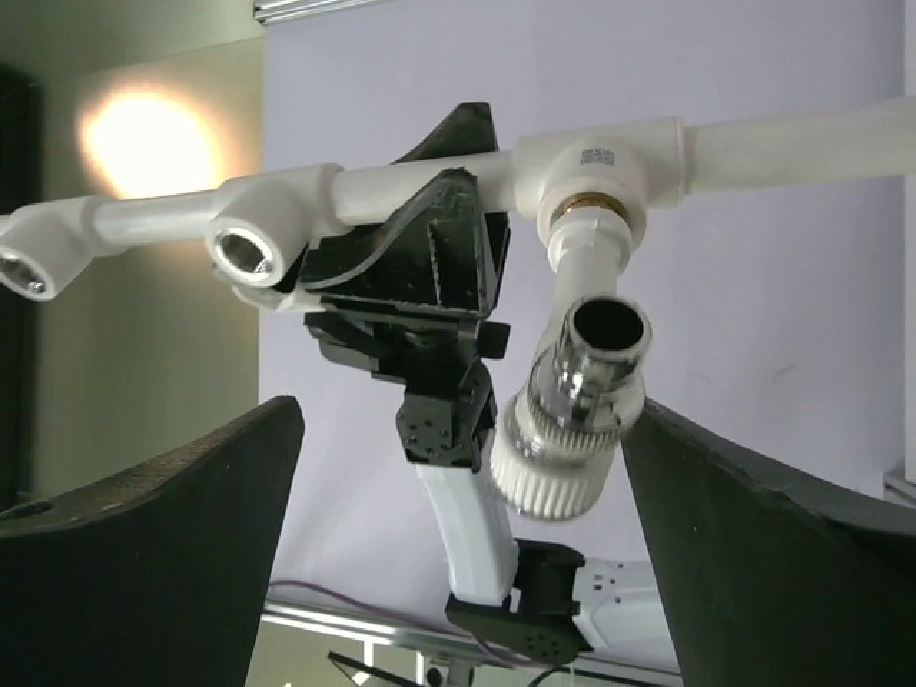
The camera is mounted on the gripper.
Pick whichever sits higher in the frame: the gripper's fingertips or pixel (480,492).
In the frame, the gripper's fingertips appear higher than pixel (480,492).
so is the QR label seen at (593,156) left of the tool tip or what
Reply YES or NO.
NO
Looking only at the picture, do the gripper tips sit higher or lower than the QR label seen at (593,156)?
In the picture, the gripper tips appear lower than the QR label seen at (593,156).
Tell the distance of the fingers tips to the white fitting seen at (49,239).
The gap is 0.281 meters.
